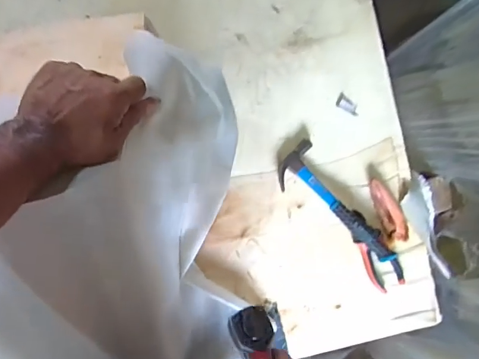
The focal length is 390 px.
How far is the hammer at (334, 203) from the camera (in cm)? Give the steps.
Opposite edges: (297, 144), (386, 262)
True span across the view: about 27.8 cm
Span in the image = sqrt((386 - 297)^2 + (262 - 144)^2) = 148 px
Depth = focal length * true span / span in the image = 390 * 27.8 / 148 = 73.3 cm
